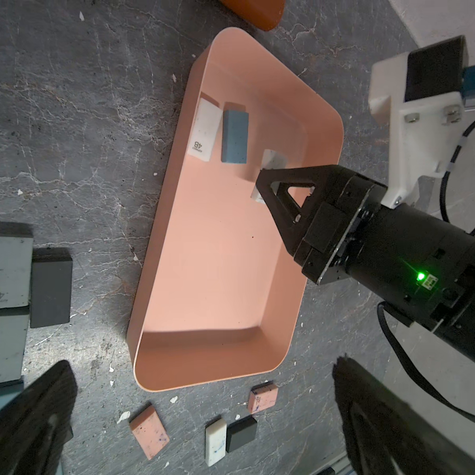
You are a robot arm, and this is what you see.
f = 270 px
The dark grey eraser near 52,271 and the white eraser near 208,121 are 16 centimeters apart.
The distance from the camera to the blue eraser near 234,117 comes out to 24 centimeters.
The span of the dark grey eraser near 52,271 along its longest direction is 5 centimeters.
